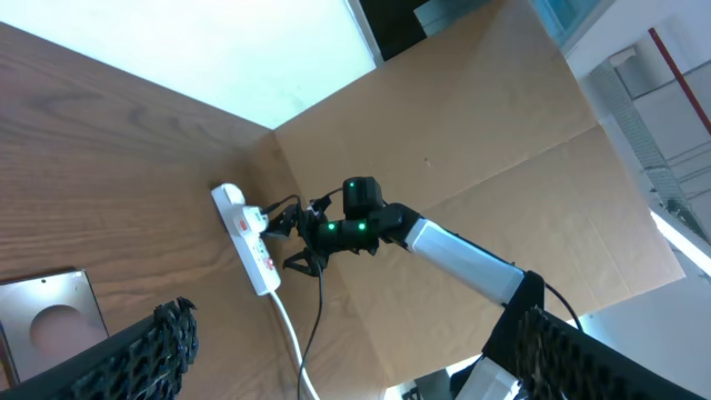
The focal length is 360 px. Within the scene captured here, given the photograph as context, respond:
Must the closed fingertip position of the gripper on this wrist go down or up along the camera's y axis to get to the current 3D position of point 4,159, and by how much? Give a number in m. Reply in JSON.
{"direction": "up", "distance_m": 0.073}

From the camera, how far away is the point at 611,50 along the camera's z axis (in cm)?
248.4

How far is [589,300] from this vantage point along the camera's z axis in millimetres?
878

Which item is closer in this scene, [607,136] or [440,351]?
[607,136]

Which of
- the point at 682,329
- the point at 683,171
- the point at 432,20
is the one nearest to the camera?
the point at 432,20

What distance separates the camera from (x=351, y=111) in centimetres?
101.4

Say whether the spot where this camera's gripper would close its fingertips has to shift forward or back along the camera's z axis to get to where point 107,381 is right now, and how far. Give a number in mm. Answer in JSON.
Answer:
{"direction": "back", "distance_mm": 26}

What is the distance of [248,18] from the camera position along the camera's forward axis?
1.961 feet

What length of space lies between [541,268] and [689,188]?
2.45 metres

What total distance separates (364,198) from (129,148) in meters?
0.36

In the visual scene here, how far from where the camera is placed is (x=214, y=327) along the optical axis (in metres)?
0.50

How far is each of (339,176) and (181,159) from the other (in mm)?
490

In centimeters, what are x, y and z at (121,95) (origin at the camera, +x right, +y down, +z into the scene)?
(-35.6, -15.8, 53.8)

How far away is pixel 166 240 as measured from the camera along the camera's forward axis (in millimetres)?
489

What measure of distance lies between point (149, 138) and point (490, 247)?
796mm

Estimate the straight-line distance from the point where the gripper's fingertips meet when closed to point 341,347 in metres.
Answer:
0.81

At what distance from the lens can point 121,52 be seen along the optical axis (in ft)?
1.76

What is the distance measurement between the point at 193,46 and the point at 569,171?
2.832ft

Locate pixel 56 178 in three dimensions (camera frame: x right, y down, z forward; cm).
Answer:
(-32.3, -2.3, 38.2)

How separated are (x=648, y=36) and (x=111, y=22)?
10.288ft

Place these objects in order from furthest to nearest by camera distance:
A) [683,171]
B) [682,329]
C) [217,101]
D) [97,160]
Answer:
[682,329]
[683,171]
[217,101]
[97,160]

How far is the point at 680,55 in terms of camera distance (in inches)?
90.54

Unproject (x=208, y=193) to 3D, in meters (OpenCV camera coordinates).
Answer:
(-0.262, -0.011, 0.630)

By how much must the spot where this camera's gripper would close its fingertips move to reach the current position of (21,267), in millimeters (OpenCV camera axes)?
(-297, 26, 222)

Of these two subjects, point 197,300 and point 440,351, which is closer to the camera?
point 197,300

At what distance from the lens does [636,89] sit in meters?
2.62

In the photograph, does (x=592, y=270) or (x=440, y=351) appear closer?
(x=592, y=270)
